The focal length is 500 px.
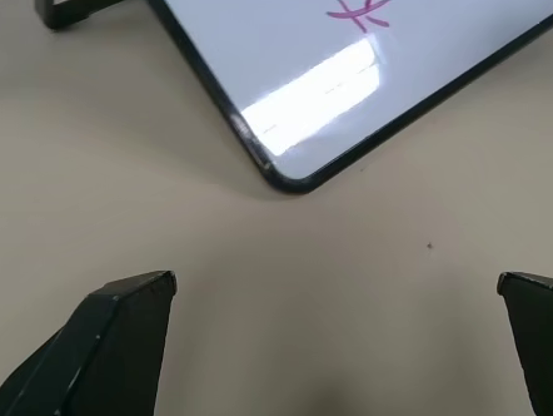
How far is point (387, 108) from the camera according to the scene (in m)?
0.168

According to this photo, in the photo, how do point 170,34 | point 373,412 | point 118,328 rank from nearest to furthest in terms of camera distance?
point 118,328 → point 373,412 → point 170,34

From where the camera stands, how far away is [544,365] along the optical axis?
0.082 metres

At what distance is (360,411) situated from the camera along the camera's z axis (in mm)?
105

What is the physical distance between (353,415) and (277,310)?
0.033 meters

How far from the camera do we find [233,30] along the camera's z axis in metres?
0.157

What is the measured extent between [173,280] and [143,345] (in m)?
0.022

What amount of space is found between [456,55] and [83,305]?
15.9cm

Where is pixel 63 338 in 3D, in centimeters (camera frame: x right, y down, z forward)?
(-2.9, 1.8, 6.8)

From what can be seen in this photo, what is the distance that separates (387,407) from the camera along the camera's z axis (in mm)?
104

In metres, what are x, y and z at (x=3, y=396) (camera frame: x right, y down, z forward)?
(-0.034, 0.024, 0.061)

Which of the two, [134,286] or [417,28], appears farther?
[417,28]

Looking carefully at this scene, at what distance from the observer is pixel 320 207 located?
0.512ft

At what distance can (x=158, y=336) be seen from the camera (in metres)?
0.092

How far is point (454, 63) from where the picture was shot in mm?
181

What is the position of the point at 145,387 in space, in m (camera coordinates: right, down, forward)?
(-0.022, 0.030, 0.082)

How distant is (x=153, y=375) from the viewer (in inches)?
3.43

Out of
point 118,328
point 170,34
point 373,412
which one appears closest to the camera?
point 118,328

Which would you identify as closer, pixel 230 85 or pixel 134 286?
pixel 134 286

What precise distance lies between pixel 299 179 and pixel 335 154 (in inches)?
0.62

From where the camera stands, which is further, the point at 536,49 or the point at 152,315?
the point at 536,49

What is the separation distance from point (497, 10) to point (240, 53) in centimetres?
10.6

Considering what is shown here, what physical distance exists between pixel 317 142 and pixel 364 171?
0.021 metres
